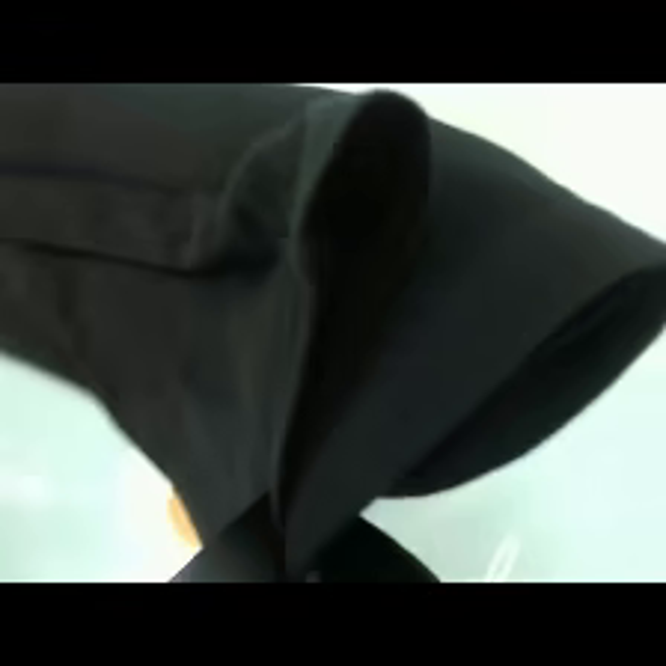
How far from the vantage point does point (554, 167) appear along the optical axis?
9.72 inches

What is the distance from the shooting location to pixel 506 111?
0.817ft

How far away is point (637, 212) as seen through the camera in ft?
0.77

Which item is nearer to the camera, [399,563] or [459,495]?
[399,563]

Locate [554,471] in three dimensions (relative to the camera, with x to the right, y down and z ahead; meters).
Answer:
(0.105, 0.040, 0.270)

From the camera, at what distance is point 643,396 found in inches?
9.70

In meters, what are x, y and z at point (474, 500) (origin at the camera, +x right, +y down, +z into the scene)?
(0.080, 0.056, 0.293)

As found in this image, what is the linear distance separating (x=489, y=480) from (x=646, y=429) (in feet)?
0.21

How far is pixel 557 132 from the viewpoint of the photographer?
242 mm

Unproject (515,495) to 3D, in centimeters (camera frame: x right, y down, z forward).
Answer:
(9.4, 5.2, 28.2)

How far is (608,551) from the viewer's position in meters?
0.27

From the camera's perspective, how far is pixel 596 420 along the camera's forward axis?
25.8 centimetres

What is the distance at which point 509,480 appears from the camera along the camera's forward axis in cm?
28.2

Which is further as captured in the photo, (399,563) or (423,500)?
(423,500)

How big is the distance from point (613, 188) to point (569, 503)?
0.396 ft

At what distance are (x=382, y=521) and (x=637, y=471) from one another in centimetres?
11.5

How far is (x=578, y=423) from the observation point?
0.26m

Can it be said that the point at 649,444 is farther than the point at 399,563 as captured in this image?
Yes

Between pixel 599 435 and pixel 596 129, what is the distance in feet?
0.36

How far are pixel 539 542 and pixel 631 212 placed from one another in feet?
0.44
